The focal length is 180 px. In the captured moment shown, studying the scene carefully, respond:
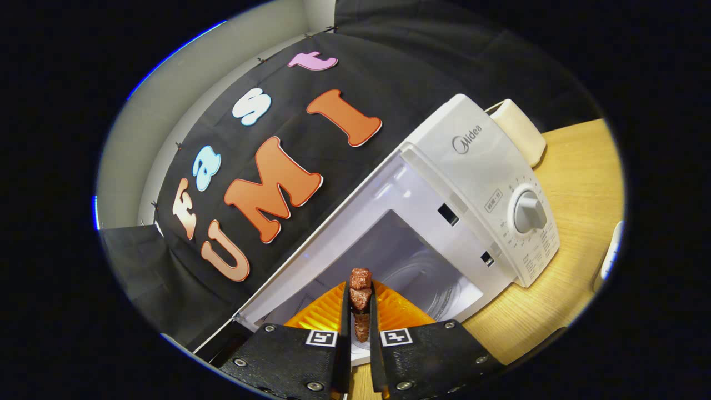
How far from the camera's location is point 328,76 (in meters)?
0.626

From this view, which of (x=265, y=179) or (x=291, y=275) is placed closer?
(x=291, y=275)

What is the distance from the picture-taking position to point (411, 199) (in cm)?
14.4

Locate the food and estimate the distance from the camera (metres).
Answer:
(360,294), 0.110 metres

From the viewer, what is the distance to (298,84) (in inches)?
24.94

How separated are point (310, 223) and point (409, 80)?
0.841 m

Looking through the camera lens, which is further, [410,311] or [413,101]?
[413,101]

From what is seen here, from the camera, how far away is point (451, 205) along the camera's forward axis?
134 mm

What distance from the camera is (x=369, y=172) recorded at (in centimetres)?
65.6

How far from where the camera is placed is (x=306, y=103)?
63.9 centimetres

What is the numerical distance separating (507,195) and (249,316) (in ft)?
1.093

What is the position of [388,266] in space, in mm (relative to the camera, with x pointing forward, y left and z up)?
(389, -73, -166)

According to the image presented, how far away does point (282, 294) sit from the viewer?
0.514 ft

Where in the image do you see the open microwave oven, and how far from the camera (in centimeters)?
(444, 222), 14.4 centimeters

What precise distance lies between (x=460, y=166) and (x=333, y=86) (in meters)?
0.793

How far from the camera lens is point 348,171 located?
0.657 metres

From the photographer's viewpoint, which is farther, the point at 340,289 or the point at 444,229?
the point at 444,229

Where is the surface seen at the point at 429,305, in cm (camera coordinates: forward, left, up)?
(21.4, -11.1, -17.7)

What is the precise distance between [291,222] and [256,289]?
40.3cm
